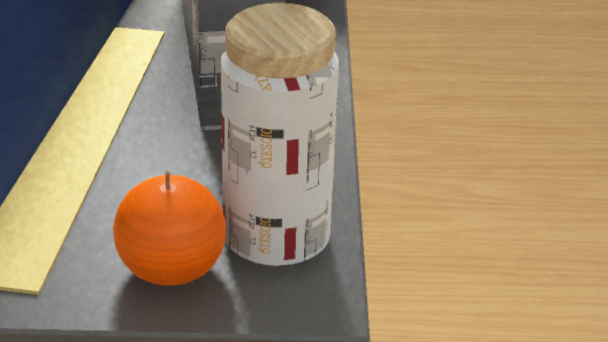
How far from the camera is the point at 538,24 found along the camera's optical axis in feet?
7.734

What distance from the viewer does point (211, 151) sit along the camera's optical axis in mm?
801

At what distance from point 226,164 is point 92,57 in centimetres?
23.7

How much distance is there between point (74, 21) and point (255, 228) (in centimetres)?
23.1

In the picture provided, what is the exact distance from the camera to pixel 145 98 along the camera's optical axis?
85.0 centimetres

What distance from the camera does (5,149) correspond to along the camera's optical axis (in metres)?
0.738

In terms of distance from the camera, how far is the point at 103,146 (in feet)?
2.615

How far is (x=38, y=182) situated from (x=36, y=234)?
0.169 ft

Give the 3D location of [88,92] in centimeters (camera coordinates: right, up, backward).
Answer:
(-14.6, 5.3, -85.0)

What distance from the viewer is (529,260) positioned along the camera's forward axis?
1.788 metres

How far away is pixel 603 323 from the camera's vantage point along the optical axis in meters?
1.686

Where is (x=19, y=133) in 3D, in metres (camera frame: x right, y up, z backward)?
(-0.172, 0.023, -0.757)

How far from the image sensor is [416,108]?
2108 mm
